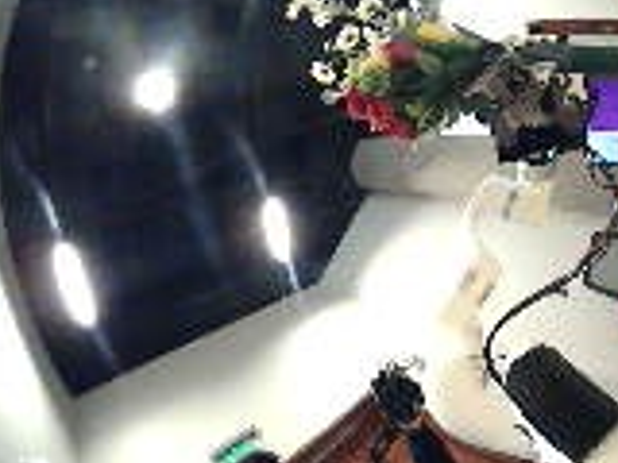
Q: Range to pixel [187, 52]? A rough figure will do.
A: roughly 8 feet
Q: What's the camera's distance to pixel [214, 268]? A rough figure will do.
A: roughly 9 feet
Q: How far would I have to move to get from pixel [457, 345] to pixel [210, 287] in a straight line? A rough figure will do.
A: roughly 9 feet
